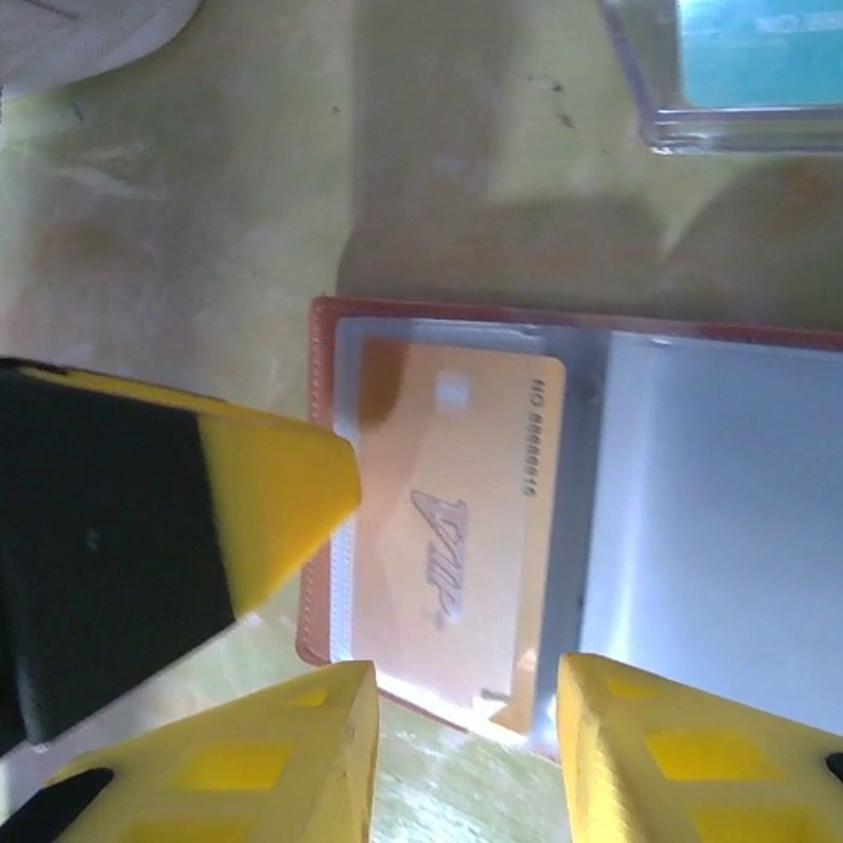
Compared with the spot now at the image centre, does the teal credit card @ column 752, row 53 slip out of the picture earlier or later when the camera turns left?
Earlier

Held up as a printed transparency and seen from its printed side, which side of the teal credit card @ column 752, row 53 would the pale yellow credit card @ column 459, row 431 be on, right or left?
Left

